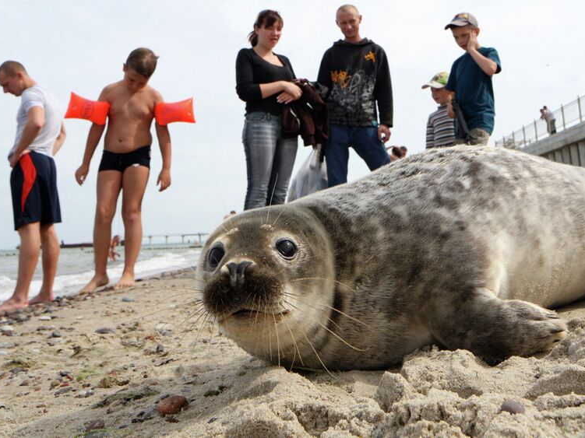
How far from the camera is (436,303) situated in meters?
2.20

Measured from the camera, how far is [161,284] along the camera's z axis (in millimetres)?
6790

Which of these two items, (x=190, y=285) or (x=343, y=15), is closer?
(x=343, y=15)

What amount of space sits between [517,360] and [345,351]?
69cm

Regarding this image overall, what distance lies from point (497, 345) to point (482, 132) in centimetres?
350

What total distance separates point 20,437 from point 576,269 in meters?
2.65

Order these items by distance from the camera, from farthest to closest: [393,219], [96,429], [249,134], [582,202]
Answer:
[249,134]
[582,202]
[393,219]
[96,429]

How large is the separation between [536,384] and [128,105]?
560 centimetres

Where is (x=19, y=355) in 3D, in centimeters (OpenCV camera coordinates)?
(-179, 89, 354)

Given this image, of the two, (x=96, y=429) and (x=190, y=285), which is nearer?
(x=96, y=429)

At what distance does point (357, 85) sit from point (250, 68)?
108 cm

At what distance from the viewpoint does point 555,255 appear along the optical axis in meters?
2.69

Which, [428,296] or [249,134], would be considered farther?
[249,134]

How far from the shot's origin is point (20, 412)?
2.34 m

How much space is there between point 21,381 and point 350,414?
215 centimetres

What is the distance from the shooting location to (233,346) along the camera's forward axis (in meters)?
3.14

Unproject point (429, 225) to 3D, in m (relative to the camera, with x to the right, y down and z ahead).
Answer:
(0.61, 0.03, 2.39)

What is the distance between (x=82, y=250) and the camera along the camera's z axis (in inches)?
1910

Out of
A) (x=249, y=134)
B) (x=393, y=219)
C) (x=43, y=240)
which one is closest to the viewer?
(x=393, y=219)

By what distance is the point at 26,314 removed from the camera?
5176mm

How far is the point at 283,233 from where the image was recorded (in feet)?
7.48

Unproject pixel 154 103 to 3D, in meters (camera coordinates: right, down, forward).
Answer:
(-1.62, -1.36, 6.34)

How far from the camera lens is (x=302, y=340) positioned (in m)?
2.23
